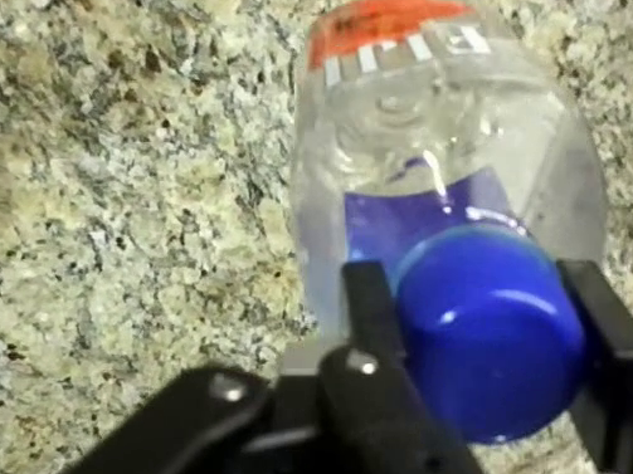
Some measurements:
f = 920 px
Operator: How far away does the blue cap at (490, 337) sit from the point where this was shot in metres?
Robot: 0.143 meters.
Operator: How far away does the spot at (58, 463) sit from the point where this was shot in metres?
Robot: 0.471 meters.
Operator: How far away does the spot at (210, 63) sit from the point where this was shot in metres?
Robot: 0.411 meters.
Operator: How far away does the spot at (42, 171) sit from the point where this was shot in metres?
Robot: 0.414 meters.
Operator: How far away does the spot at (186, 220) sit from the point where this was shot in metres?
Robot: 0.437 meters.
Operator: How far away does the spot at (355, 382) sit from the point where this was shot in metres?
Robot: 0.122 meters.
